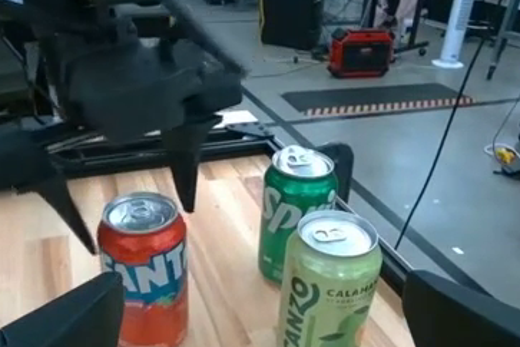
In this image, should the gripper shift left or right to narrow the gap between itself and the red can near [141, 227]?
left

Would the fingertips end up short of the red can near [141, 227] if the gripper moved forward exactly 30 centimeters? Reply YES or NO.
NO

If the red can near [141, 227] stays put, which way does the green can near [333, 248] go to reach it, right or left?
left

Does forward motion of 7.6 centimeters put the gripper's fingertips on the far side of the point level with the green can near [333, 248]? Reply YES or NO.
NO

